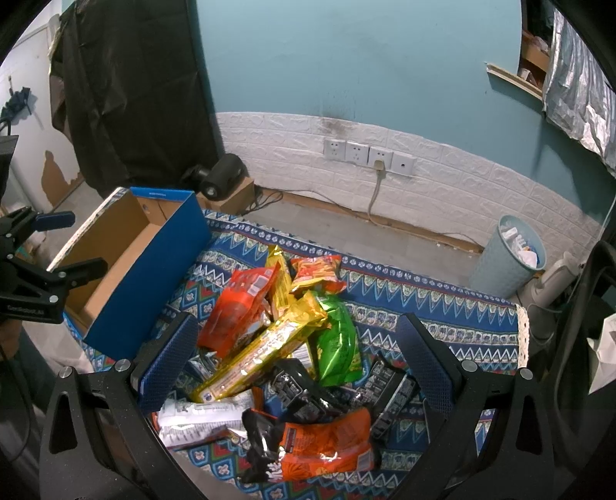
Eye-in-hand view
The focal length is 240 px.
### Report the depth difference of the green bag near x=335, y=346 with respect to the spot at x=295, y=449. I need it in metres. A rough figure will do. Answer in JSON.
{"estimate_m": 0.10}

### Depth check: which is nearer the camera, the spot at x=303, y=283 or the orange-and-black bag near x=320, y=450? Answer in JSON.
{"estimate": "orange-and-black bag near x=320, y=450"}

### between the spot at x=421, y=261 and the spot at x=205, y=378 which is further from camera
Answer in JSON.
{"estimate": "spot at x=421, y=261"}

